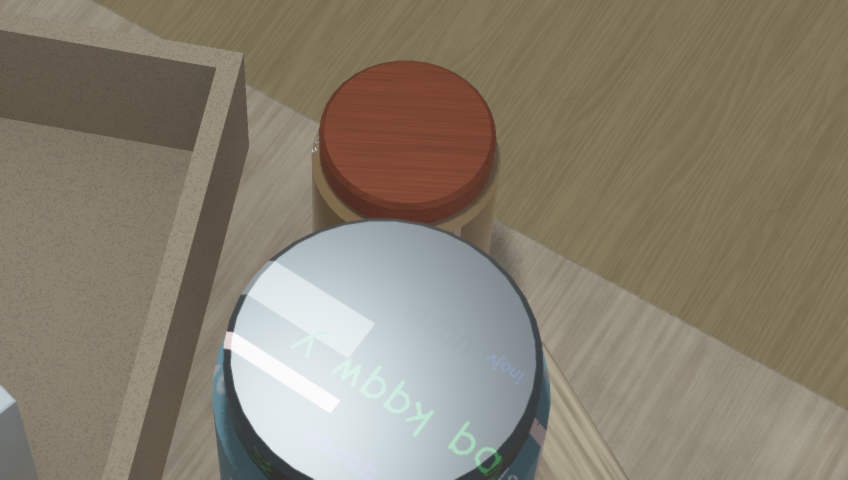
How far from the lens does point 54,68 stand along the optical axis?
0.941 meters

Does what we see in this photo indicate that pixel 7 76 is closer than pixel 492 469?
No

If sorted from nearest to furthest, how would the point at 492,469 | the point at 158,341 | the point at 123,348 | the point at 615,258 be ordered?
the point at 492,469 < the point at 158,341 < the point at 123,348 < the point at 615,258

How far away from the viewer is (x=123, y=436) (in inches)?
32.73

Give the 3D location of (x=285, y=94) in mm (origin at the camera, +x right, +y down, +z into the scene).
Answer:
(-113, -119, 1769)

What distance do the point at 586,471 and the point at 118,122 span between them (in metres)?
0.383

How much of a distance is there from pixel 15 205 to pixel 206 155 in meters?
0.116

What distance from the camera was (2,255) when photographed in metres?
0.950

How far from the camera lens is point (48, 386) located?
920 millimetres

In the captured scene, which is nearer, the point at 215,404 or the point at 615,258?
the point at 215,404

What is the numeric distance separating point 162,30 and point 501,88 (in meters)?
0.286

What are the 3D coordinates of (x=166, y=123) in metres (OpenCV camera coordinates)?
(-0.115, -0.052, 0.963)

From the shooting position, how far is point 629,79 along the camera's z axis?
179.0 cm

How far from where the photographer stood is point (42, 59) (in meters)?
0.936

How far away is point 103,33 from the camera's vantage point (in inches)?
36.35

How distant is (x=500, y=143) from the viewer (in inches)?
69.05

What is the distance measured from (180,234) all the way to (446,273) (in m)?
0.359

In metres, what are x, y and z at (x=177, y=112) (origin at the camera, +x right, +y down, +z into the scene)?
(-0.109, -0.056, 0.954)

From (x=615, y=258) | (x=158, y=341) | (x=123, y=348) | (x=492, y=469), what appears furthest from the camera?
(x=615, y=258)

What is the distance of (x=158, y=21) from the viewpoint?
1800 millimetres

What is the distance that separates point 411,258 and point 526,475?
0.060m

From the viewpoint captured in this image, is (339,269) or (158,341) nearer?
(339,269)

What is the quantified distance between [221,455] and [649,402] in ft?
1.371
